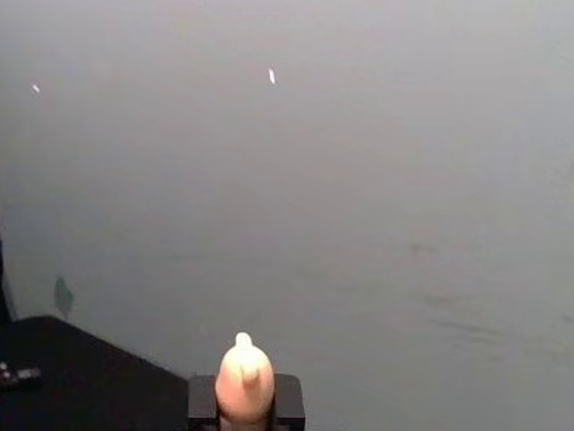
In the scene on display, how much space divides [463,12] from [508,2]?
2.9 cm

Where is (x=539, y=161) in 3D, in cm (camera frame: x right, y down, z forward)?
(16.0, -3.5, 39.0)

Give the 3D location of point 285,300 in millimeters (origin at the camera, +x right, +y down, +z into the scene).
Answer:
(-3, 83, 570)

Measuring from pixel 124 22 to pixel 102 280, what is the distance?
361 millimetres

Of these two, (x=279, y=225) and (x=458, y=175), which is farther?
(x=279, y=225)

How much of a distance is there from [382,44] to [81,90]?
0.422m

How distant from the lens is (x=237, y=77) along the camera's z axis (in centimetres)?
53.2

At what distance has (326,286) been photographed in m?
0.532

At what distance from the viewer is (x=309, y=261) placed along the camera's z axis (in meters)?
0.538

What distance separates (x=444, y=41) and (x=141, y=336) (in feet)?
1.789

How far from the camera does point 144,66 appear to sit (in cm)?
61.0

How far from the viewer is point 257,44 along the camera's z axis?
0.507 meters

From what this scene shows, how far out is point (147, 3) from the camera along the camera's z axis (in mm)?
580

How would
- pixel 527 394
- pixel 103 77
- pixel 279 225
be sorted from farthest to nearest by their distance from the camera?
1. pixel 103 77
2. pixel 279 225
3. pixel 527 394

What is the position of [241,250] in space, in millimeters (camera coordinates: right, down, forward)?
(-48, 36, 592)

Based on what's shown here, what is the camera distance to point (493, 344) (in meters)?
0.445

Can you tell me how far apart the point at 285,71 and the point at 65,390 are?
0.487m

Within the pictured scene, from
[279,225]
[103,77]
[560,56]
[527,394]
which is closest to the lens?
[560,56]

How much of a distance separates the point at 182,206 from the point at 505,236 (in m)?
0.342

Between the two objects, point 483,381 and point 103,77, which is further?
point 103,77

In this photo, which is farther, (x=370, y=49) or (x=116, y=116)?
(x=116, y=116)

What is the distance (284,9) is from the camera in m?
0.479

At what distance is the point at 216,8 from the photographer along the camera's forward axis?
52.4 cm
